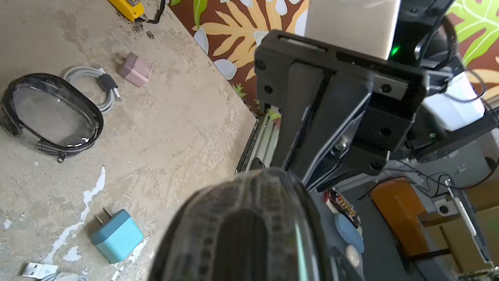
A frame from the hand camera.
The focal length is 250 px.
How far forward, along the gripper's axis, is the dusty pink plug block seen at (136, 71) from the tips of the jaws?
36.6 centimetres.
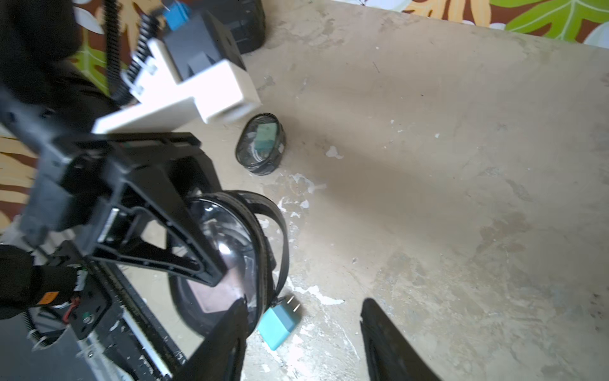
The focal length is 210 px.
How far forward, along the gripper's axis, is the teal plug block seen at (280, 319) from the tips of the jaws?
11.9 centimetres.
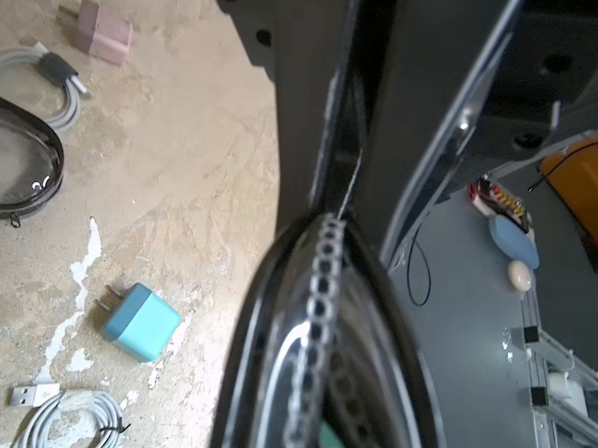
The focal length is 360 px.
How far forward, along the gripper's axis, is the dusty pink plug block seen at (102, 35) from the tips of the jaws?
31.9 centimetres.
